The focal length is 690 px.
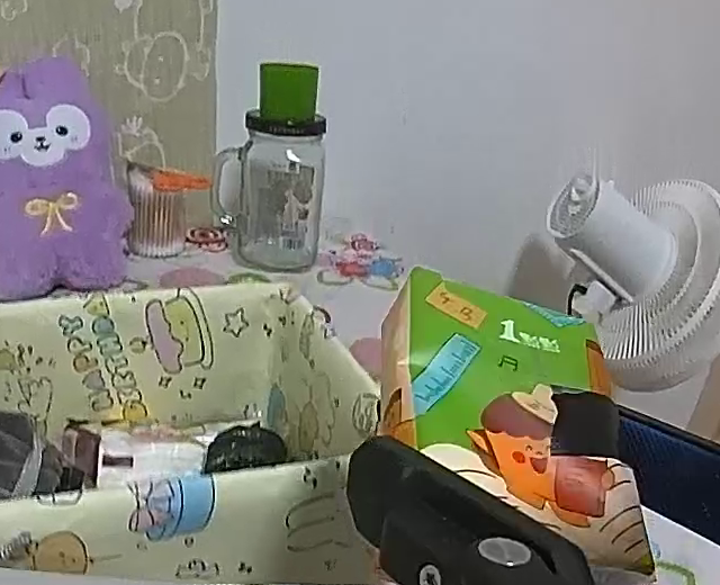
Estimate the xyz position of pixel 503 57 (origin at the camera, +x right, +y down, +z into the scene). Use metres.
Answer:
(0.194, -0.295, 0.834)

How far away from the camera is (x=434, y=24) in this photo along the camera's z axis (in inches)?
30.34

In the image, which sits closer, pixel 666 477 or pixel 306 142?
pixel 666 477

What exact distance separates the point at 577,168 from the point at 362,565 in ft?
2.711

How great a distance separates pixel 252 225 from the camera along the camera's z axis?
0.612 m

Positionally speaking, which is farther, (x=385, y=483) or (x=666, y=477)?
(x=666, y=477)

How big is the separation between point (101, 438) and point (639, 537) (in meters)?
0.238

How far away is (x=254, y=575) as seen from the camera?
236 mm

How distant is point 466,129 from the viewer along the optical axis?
0.849m

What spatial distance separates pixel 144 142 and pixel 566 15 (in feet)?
1.912

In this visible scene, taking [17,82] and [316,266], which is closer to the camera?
[17,82]

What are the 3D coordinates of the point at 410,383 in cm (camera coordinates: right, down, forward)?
(1.0, 1.8, 14.0)

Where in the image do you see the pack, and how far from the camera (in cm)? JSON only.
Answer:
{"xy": [503, 399], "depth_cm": 14.2}

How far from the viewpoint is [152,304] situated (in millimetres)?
335

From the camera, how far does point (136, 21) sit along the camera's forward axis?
2.009 ft

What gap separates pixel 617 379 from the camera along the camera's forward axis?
33.66 inches

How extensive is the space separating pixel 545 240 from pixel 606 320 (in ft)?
0.571

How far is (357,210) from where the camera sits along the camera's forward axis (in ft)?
2.675

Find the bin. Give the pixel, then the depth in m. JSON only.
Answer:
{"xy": [113, 523], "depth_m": 0.197}
